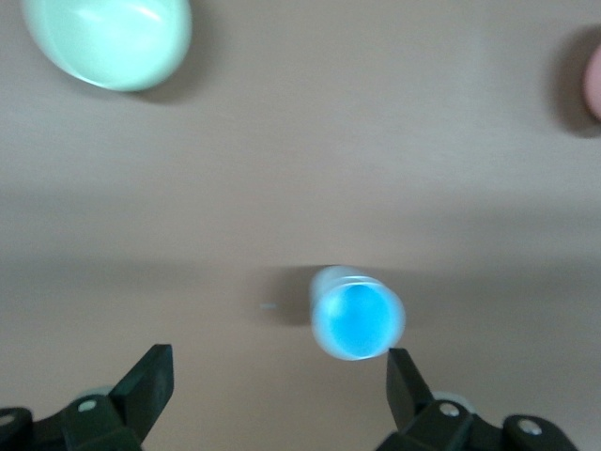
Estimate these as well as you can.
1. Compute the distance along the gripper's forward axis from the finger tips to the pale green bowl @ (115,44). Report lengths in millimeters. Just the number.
234
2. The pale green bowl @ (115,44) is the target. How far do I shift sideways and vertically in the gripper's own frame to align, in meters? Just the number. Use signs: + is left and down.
[+0.186, -0.236]
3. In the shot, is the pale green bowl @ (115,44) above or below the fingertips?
above
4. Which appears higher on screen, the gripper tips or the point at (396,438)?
the gripper tips
